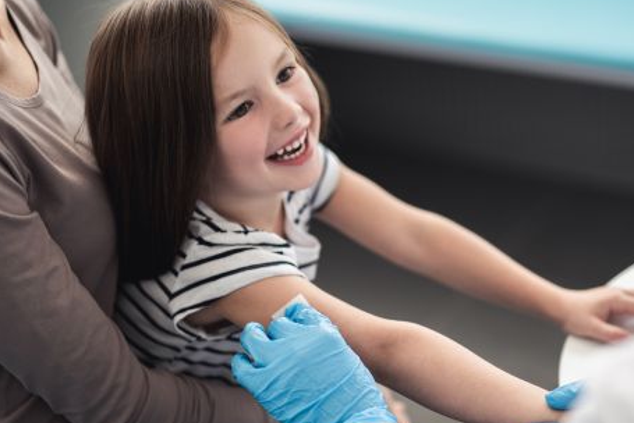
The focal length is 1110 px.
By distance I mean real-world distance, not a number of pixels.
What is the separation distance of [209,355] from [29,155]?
0.35 m

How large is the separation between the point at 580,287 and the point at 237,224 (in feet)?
4.95

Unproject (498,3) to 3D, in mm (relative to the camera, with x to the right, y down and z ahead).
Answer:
(421, -484, 2576)

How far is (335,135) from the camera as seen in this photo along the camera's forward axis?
3306 mm

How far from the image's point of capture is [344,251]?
115 inches

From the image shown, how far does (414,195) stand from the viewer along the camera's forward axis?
10.1 feet

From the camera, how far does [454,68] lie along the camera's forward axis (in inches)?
121

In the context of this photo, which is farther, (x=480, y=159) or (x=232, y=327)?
(x=480, y=159)

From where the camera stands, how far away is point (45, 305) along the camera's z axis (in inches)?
45.9

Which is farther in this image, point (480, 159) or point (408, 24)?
point (480, 159)

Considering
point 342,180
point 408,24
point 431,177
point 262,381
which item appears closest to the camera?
point 262,381

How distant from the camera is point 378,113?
10.8 feet

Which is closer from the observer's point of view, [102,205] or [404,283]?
[102,205]

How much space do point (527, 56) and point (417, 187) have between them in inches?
30.3

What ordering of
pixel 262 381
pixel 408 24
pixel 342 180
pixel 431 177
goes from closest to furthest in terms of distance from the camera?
pixel 262 381
pixel 342 180
pixel 408 24
pixel 431 177

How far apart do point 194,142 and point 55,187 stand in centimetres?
16

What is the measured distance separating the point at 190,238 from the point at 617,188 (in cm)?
197

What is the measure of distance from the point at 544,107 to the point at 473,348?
81 centimetres

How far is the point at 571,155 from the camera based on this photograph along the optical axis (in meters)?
3.05

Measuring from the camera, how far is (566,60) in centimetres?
238

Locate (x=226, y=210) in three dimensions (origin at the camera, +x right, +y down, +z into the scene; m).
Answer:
(-0.11, 0.00, 1.38)

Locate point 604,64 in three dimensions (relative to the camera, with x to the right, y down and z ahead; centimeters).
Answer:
(61, -31, 235)

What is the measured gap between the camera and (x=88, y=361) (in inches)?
47.6
